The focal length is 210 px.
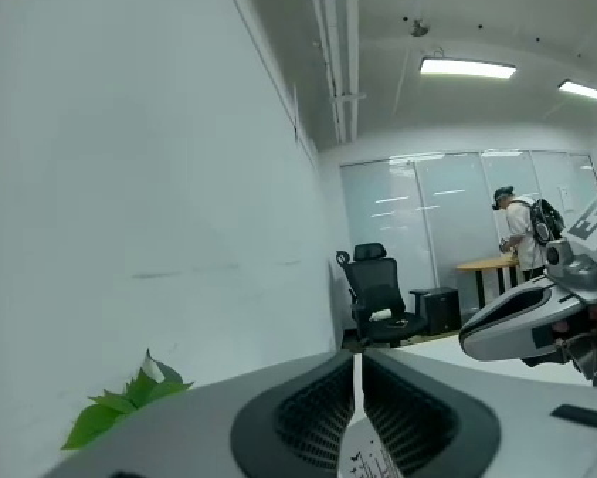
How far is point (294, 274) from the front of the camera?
1.126 metres

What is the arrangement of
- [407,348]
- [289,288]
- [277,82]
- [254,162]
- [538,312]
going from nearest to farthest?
1. [538,312]
2. [407,348]
3. [254,162]
4. [289,288]
5. [277,82]

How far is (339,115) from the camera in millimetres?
2214

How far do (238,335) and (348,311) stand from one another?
2267 mm

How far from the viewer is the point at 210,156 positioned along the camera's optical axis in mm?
575

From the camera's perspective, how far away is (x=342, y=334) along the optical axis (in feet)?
7.862

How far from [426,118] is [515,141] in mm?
1579

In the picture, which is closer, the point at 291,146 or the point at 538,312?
the point at 538,312

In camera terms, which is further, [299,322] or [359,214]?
[359,214]

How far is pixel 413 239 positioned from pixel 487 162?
66.59 inches

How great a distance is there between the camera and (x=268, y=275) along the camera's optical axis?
0.829 meters

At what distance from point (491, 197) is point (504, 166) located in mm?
604

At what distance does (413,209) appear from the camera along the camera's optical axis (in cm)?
253.5

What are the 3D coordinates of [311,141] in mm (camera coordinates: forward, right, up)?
(2413, 115, 1145)

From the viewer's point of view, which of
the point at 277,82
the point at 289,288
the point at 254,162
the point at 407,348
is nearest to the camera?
the point at 407,348

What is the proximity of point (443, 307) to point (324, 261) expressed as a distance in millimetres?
1462

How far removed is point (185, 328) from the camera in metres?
0.394

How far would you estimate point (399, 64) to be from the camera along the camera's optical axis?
2099 millimetres

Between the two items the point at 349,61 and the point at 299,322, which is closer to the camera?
the point at 299,322

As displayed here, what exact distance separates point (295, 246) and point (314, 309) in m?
0.464

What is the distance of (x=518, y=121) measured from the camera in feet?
6.800

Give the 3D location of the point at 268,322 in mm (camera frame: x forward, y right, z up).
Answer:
(739, -112, -292)

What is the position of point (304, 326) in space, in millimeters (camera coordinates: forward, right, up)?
(1110, 18, -472)
